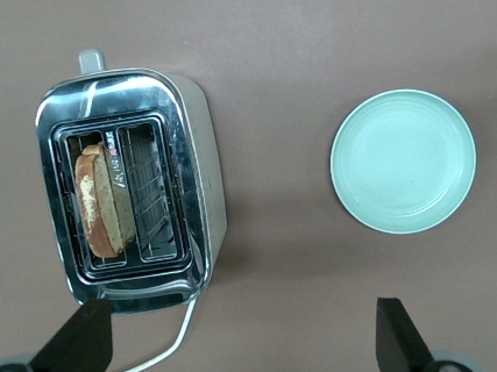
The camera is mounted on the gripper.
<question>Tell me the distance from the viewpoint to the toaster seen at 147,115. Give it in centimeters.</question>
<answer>It's about 43.9 cm away.</answer>
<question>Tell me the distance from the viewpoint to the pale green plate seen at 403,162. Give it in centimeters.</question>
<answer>It's about 62.5 cm away.</answer>
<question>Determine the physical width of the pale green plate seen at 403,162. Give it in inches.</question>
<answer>That'd be about 7.7 in.</answer>
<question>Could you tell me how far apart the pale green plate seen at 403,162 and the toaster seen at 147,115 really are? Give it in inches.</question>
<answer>I'd say 14.1 in.</answer>
